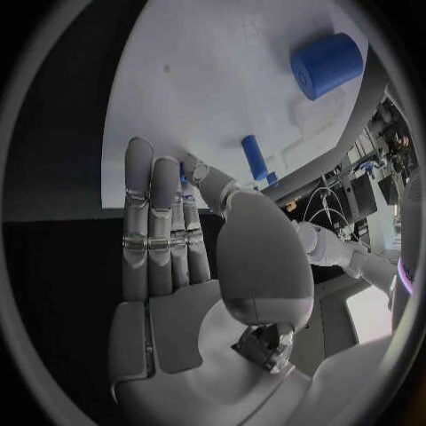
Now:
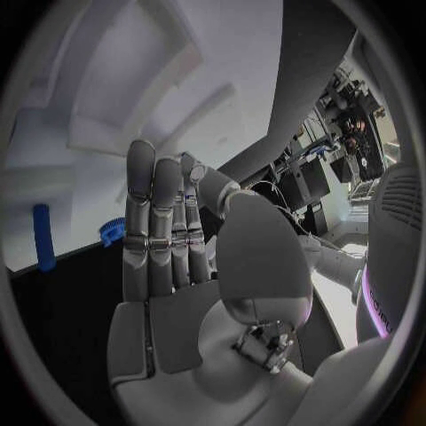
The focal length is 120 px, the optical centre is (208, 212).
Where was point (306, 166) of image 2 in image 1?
[357, 182]
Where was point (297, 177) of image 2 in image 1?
[348, 192]
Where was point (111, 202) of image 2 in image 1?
[248, 169]
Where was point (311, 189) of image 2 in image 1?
[361, 206]
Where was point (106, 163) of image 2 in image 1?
[278, 139]
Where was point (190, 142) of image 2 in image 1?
[307, 144]
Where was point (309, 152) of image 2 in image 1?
[359, 167]
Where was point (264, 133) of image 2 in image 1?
[334, 146]
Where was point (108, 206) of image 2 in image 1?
[244, 172]
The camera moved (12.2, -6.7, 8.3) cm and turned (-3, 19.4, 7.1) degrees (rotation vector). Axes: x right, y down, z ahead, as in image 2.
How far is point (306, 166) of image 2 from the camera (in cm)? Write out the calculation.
In image 1: (357, 182)
Lens distortion: too large to triangulate
Depth by eye ≈ 88.2 cm
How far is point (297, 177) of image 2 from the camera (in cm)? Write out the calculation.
In image 1: (348, 192)
Lens distortion: too large to triangulate
Depth by eye ≈ 91.6 cm
